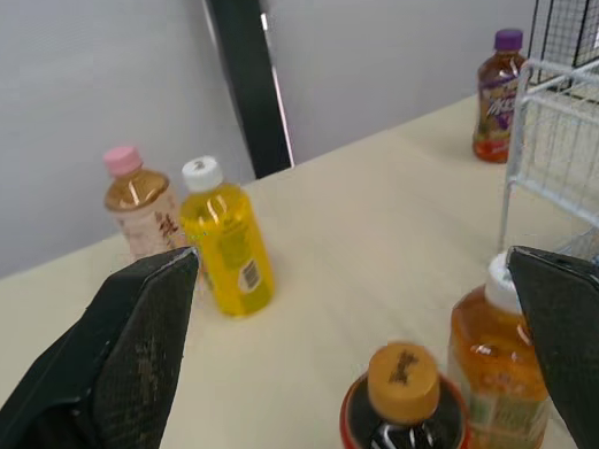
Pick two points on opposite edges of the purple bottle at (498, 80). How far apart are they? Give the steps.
Real size ≈ 15.7 cm
Opposite edges: (484, 161), (508, 29)
Apparent size = sqrt((508 - 484)^2 + (161 - 29)^2) = 134 px
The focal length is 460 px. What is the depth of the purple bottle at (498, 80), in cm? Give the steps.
Distance from the camera = focal length * real size / apparent size = 460 * 15.7 / 134 = 53.9 cm
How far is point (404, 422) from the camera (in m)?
0.194
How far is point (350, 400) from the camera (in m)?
0.223
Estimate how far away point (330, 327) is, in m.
0.411
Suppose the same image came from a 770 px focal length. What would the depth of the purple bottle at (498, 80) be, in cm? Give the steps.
Distance from the camera = focal length * real size / apparent size = 770 * 15.7 / 134 = 90.2 cm
